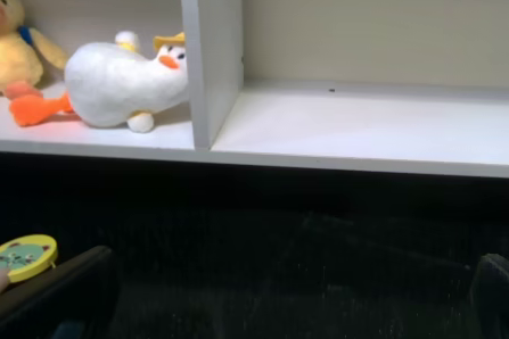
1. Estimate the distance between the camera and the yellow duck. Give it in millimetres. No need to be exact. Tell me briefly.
Close to 381 millimeters.
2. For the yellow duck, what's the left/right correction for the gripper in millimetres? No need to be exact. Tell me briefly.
That's 307 millimeters left.
